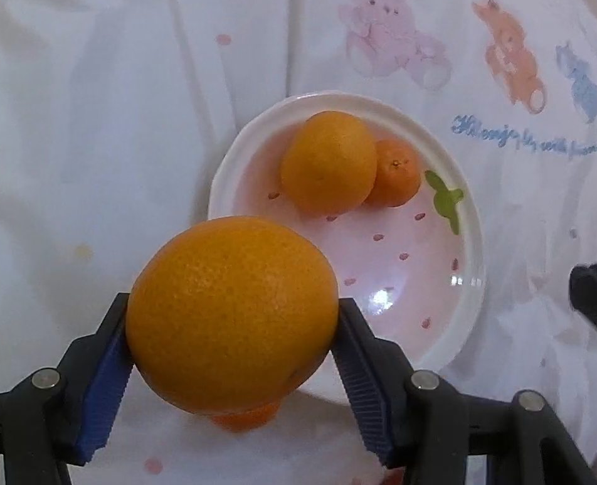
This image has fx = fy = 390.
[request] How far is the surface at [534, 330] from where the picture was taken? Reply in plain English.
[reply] 29.2cm, roughly.
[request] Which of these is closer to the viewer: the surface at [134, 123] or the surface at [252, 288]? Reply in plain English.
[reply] It looks like the surface at [252, 288] is nearer.
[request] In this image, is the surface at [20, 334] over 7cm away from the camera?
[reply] yep
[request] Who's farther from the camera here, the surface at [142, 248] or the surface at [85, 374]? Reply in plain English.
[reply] The surface at [142, 248] is further away.
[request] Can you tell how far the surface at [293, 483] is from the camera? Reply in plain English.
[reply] I'd say 20.3cm.
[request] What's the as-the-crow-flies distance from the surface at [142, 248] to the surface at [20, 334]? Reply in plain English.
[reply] My estimate is 8.2cm.
